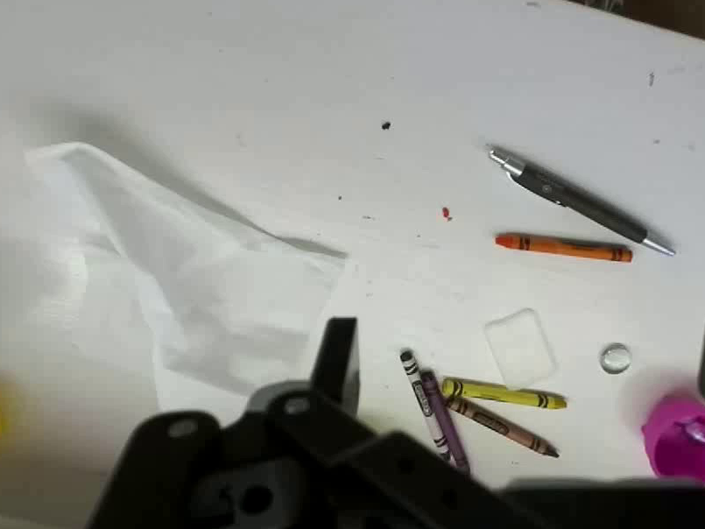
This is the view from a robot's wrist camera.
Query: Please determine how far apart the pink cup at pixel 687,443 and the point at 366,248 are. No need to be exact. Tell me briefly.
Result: Just about 11 inches.
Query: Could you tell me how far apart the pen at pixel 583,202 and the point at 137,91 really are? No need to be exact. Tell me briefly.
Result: Just about 12 inches.
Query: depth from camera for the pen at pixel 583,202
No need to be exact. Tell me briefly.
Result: Close to 16 inches.
